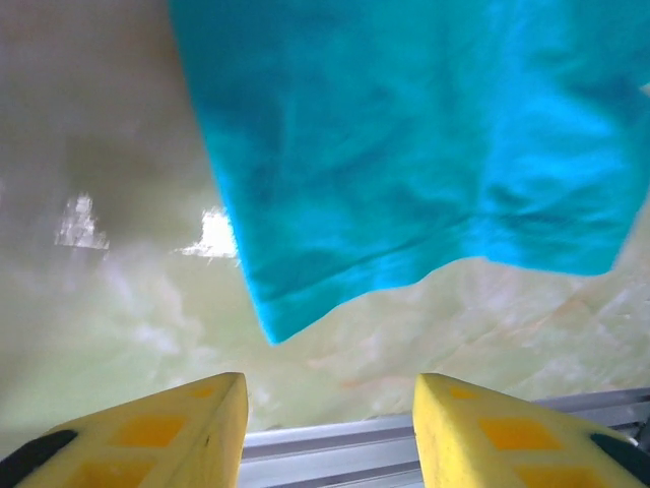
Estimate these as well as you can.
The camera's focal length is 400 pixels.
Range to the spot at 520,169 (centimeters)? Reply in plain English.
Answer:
Relative to the camera, the spot at 520,169 sits at a depth of 14.9 centimeters.
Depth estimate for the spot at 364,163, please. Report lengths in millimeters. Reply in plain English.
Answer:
The distance from the camera to the spot at 364,163 is 132 millimeters.
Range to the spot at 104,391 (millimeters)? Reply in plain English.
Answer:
The estimated depth of the spot at 104,391 from the camera is 137 millimeters.
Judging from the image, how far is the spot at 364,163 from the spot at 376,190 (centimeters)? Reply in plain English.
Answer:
The spot at 364,163 and the spot at 376,190 sit about 1.1 centimeters from each other.
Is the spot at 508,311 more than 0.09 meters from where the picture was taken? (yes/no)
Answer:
yes
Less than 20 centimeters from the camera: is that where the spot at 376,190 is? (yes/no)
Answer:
yes
